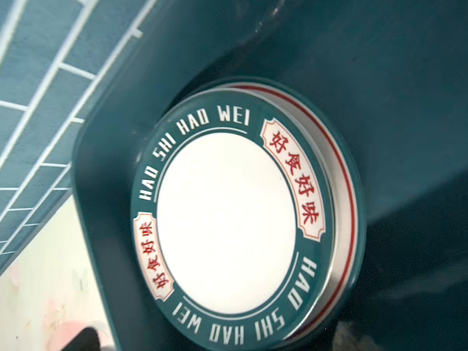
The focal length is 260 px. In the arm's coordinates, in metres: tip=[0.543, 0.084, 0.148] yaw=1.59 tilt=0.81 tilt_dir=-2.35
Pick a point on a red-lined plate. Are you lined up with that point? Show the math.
Red-lined plate: pixel (343, 203)
Spot straight below the gripper: (293, 282)
Gap right in the picture ≈ 0.030 m
Gap up in the picture ≈ 0.047 m
Picture right, in the arm's axes = (cos(yaw), sin(yaw)) = (cos(1.59), sin(1.59)) = (-0.019, 1.000)
Picture up, in the arm's axes = (-sin(yaw), cos(yaw)) = (-1.000, -0.019)
Move = gap right × picture right + gap up × picture up = 0.030 × (-0.019, 1.000) + 0.047 × (-1.000, -0.019) = (-0.048, 0.029) m
Target = tip + move = (0.543, 0.084) + (-0.048, 0.029) = (0.495, 0.113) m
Length of the move = √((-0.048)² + 0.029²) = 0.056 m
Lined up (within 0.02 m)? 0.056 ≥ 0.02, so no
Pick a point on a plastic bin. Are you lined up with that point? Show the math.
Plastic bin: pixel (437, 66)
Spot straight below the gripper: (293, 282)
Gap right in the picture ≈ 0.079 m
Gap up in the picture ≈ 0.122 m
Picture right, in the arm's axes = (cos(yaw), sin(yaw)) = (cos(1.59), sin(1.59)) = (-0.019, 1.000)
Picture up, in the arm's axes = (-sin(yaw), cos(yaw)) = (-1.000, -0.019)
Move = gap right × picture right + gap up × picture up = 0.079 × (-0.019, 1.000) + 0.122 × (-1.000, -0.019) = (-0.124, 0.077) m
Target = tip + move = (0.543, 0.084) + (-0.124, 0.077) = (0.419, 0.161) m
Length of the move = √((-0.124)² + 0.077²) = 0.146 m
Lined up (within 0.02 m)? 0.146 ≥ 0.02, so no
